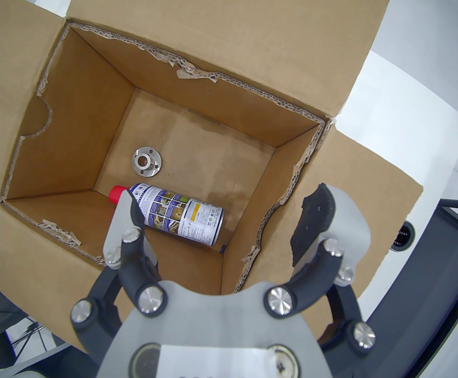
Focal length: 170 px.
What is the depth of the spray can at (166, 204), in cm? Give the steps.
Physical span ≈ 6.2 cm
Edge pixels: (159, 229), (171, 191)
Apparent span = √((171 - 159)² + (229 - 191)²) = 40 px
Distance = focal length × physical span / apparent span = 170 × 6.2 / 40 = 26.4 cm
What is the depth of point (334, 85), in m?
0.143
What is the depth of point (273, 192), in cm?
20.0
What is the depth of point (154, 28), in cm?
15.2
